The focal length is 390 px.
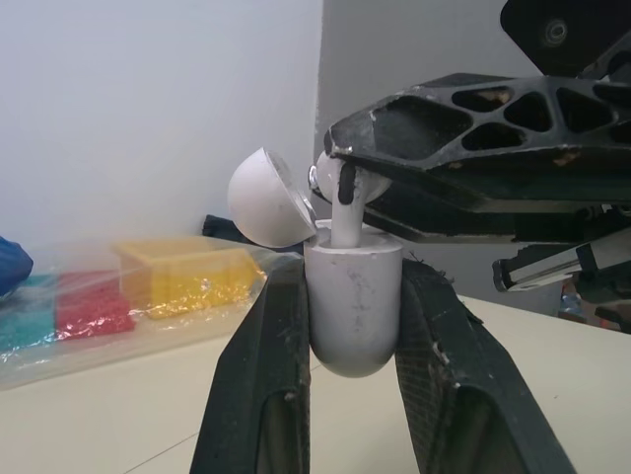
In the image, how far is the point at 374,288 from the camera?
0.074 m

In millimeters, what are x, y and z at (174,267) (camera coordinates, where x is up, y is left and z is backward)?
(-35, 176, -475)

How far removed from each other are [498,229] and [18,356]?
40.6 cm

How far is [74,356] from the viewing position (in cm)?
35.3

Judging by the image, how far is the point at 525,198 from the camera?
71 millimetres

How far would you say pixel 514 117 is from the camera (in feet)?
0.229

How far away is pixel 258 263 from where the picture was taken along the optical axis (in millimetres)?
552

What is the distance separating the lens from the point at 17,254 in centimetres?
42.7

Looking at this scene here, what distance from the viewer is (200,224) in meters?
0.730

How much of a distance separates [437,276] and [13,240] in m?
0.586

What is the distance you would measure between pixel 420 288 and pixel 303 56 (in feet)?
2.978

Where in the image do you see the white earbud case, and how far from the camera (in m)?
(354, 316), 0.074 m

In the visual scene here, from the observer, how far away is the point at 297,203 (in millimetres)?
78

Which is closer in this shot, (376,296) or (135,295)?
(376,296)

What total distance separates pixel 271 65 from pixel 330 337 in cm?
84.0

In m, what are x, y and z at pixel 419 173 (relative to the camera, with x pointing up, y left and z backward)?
(0.012, -0.020, -0.072)

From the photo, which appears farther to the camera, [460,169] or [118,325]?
[118,325]

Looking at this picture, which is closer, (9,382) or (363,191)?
(363,191)
